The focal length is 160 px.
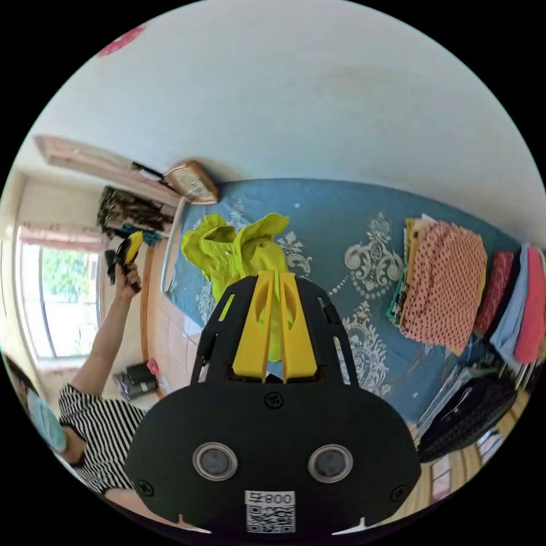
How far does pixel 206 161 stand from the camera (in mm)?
925

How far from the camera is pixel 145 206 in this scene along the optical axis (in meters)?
2.26

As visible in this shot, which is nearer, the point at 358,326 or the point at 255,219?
the point at 358,326

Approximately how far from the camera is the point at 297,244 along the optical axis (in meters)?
0.91

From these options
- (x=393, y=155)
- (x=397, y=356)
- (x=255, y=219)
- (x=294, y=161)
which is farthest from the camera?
(x=255, y=219)

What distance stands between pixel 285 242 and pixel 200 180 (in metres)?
0.87

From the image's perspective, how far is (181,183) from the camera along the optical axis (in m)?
1.20

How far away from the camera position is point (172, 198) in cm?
236.8

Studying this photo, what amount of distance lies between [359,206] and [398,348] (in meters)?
0.76

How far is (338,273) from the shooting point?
0.79m

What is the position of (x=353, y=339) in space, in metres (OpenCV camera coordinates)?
(0.417, 0.326, 0.729)

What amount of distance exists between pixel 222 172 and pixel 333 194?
0.87 m

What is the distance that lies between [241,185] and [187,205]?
2.521ft

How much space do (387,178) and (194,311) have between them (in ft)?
6.04

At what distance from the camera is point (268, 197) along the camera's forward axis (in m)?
1.01

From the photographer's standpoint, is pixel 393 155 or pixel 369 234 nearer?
pixel 393 155

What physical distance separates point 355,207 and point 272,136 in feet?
1.79

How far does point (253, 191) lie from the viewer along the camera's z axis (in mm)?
1080

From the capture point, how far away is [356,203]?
0.72 m

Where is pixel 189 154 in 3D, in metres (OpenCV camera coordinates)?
(-0.595, -0.860, 0.839)

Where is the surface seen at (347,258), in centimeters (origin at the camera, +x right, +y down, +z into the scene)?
(37.8, -9.1, 76.1)

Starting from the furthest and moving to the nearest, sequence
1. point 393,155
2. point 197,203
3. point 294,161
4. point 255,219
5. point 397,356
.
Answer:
point 197,203, point 255,219, point 294,161, point 397,356, point 393,155

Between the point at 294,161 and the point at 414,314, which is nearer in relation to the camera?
the point at 414,314
